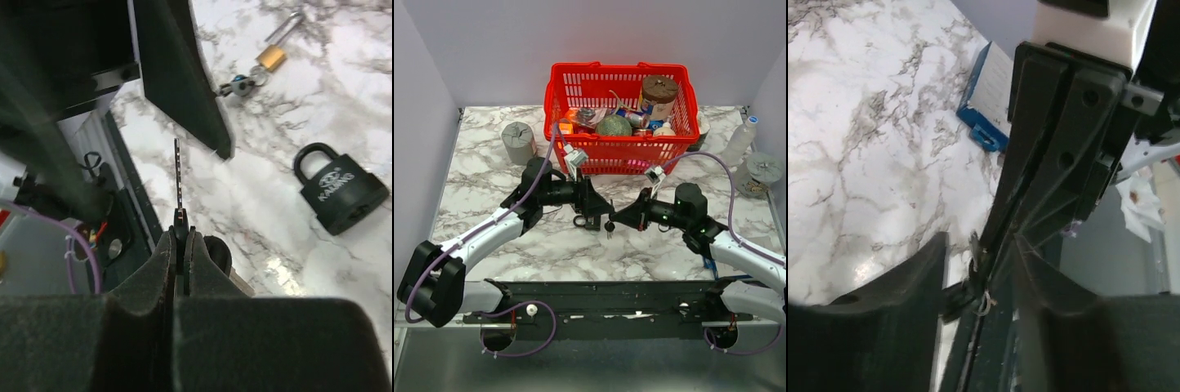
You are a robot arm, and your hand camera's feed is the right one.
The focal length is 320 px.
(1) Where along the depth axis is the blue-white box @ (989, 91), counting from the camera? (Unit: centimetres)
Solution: 51.4 centimetres
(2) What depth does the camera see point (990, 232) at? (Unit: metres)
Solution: 0.175 metres
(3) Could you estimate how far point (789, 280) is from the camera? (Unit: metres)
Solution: 0.267 metres
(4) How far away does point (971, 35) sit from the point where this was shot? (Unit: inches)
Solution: 23.5 inches
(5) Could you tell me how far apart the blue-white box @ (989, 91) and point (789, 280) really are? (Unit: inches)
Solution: 15.1 inches
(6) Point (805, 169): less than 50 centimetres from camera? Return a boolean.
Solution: true
